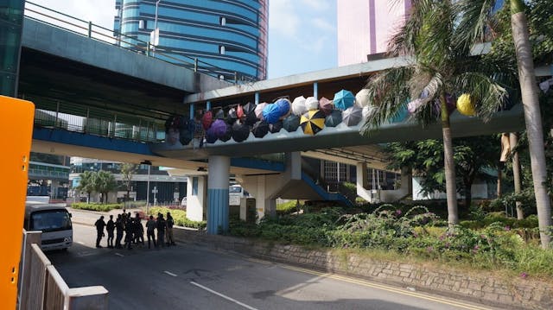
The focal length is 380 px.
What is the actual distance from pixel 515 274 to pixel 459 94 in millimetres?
5786

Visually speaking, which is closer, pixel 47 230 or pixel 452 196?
pixel 452 196

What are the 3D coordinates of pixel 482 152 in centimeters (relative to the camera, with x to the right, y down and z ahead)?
(1206, -15, 2233)

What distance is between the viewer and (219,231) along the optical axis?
68.6 feet

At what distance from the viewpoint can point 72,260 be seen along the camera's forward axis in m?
16.6

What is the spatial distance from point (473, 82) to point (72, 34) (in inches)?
615

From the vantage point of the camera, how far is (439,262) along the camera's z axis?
11516 mm

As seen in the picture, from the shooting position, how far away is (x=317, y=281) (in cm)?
1245

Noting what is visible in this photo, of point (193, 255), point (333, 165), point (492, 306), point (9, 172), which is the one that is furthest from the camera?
point (333, 165)

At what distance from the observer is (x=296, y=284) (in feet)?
39.1

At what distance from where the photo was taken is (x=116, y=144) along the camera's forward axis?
66.2ft

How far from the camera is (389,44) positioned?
13828 millimetres

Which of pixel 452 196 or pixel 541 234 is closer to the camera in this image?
pixel 541 234

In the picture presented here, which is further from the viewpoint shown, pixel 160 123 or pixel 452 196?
pixel 160 123

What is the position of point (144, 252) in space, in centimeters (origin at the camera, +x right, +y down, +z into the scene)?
(-640, 474, 1852)

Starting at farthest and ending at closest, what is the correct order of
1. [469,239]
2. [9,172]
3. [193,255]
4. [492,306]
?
[193,255], [469,239], [492,306], [9,172]

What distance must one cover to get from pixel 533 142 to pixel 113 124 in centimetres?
1858

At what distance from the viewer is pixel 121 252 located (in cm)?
1850

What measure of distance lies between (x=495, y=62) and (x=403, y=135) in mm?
4196

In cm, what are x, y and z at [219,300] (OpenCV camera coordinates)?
(-153, 386, 1016)

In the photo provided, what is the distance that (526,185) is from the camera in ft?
79.5

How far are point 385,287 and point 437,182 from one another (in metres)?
14.5

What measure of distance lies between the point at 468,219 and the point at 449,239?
31.5ft
